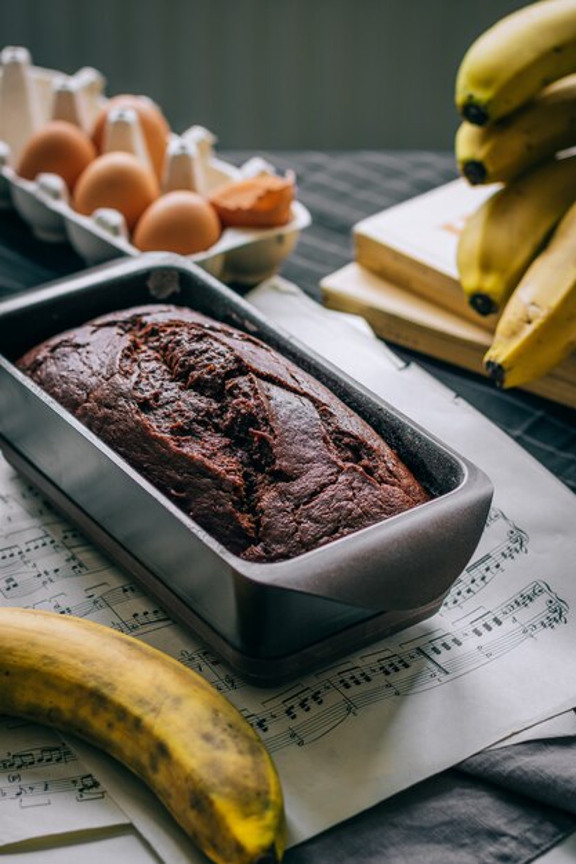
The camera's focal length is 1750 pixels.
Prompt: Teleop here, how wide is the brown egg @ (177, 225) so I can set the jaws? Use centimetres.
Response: ~5 centimetres

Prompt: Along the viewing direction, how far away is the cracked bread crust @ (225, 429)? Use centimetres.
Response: ~78 centimetres

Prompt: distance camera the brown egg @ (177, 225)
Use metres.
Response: ~0.97 metres

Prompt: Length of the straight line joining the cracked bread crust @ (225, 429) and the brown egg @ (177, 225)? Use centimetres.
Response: ~22 centimetres

